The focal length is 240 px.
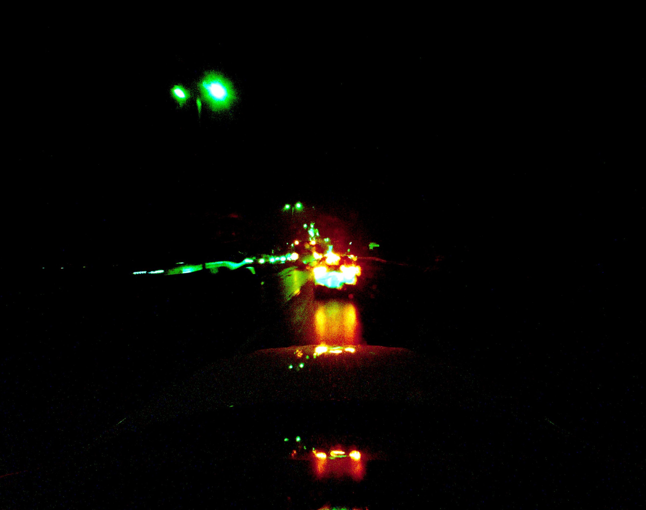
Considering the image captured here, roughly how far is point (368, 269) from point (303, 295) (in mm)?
31811

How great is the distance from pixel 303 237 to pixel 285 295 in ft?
114

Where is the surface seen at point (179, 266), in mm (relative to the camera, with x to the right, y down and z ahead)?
(-12548, 1073, 20474)

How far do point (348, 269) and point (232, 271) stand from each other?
31.3ft

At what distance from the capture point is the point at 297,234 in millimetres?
42924

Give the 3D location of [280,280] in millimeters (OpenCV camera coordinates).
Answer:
(-2857, 1602, 14617)

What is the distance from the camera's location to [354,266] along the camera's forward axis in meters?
9.83

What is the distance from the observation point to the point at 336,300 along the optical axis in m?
8.23

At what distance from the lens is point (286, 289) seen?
34.9 feet

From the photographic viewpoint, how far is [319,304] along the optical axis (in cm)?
736

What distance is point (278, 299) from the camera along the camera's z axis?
26.7ft

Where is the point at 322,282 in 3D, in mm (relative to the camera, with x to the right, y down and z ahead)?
(-195, 1054, 9109)

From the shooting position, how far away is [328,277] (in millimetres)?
9134

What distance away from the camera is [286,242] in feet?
140

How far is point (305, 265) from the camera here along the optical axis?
27.6 m
